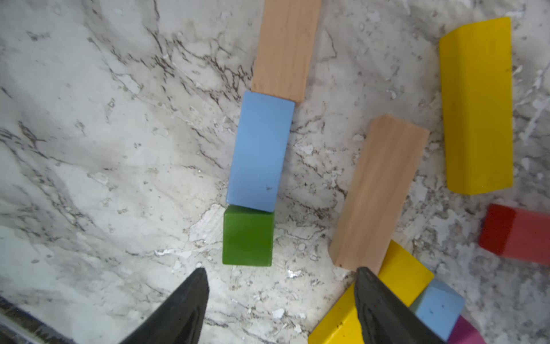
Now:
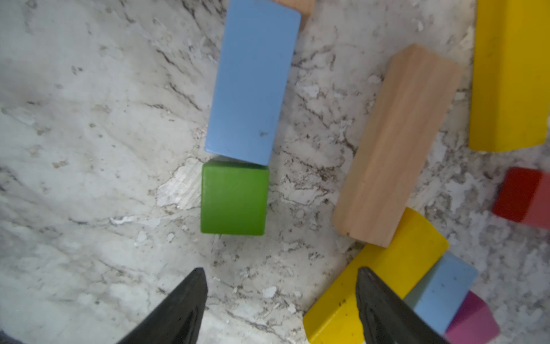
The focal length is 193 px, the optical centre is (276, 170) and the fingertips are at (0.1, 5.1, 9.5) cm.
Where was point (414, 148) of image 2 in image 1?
[392, 194]
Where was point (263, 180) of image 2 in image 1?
[269, 222]
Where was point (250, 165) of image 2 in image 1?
[259, 211]
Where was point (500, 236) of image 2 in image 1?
[490, 266]
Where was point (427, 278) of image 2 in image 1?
[415, 305]
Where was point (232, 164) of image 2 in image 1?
[245, 211]
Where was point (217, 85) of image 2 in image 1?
[235, 153]
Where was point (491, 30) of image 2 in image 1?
[453, 97]
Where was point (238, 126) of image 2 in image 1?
[250, 183]
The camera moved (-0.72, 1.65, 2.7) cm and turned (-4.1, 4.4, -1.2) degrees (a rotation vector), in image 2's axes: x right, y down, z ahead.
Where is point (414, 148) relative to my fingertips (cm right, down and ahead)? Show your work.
Match in image 1: (392, 194)
Lens distortion: small
Without the rotation = (392, 194) rotated by (4.1, -4.4, 1.2) degrees = (372, 182)
Shift in x = 372 - 414 = -42 px
Pixels from centre = 372 - 276 = 96 px
Depth = (focal length * move right - pixels from centre * move ahead) / shift = (193 * (-0.72) - 96 * 2.7) / (-42) = (-138.96 - 259.2) / (-42) = -398.16 / (-42) = 9.5 cm
Right of the camera = (x - centre x) * depth / focal length = (414 - 276) * 9.5 / 193 = 6.8 cm
Down from the camera = (y - centre y) * depth / focal length = (148 - 170) * 9.5 / 193 = -1.1 cm
From the fingertips = (right, down, depth) - fingertips = (6.8, -1.1, 9.5) - (0.1, 5.1, 9.5) = (6.7, -6.2, 0.0) cm
If I closed now, would that point be between the fingertips? no
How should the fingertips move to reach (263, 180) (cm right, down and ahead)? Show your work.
Match in image 1: (269, 222)
Lens distortion: small, but non-square pixels can throw off triangulation
Depth ~ 8.7 cm
Right of the camera = (x - centre x) * depth / focal length = (263 - 276) * 8.7 / 193 = -0.6 cm
Down from the camera = (y - centre y) * depth / focal length = (180 - 170) * 8.7 / 193 = 0.5 cm
From the fingertips = (right, down, depth) - fingertips = (-0.6, 0.5, 8.7) - (0.1, 5.1, 9.5) = (-0.7, -4.6, -0.8) cm
If I closed now, would that point be between the fingertips? no
